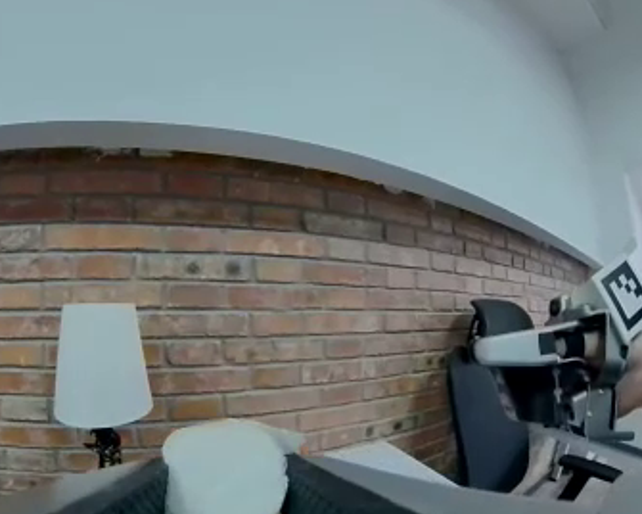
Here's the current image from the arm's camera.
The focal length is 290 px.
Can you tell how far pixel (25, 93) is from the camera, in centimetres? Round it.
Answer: Close to 30 cm.
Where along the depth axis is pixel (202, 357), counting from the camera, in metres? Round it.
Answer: Roughly 0.53 m from the viewpoint.
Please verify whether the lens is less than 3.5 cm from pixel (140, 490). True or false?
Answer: False.
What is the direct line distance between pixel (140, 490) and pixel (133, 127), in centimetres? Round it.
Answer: Best guess: 53 cm.
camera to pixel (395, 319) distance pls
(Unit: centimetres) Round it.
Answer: Looks like 82 cm.
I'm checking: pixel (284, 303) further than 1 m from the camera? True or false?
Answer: False.
